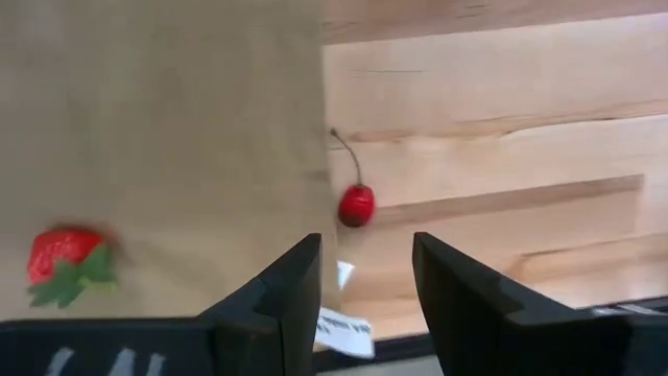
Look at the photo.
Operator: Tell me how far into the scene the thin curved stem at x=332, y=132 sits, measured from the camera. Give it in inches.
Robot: roughly 7.0in
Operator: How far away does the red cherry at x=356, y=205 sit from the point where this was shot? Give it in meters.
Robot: roughly 0.176m
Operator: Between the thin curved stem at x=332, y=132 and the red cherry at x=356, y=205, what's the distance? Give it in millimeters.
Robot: roughly 40mm
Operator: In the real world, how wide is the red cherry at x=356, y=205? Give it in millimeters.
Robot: roughly 18mm
